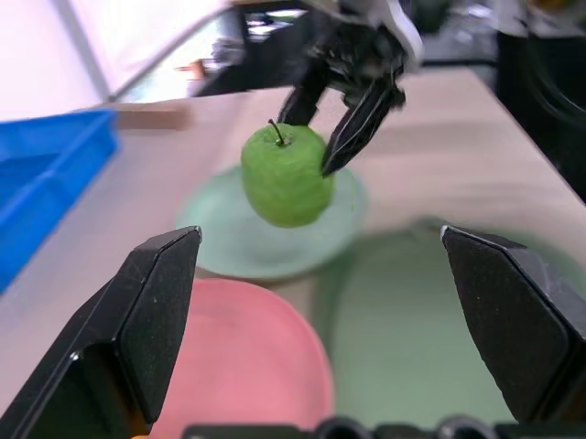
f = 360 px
In the real world, how wide is the apple? Answer: It measures about 5.8 cm.
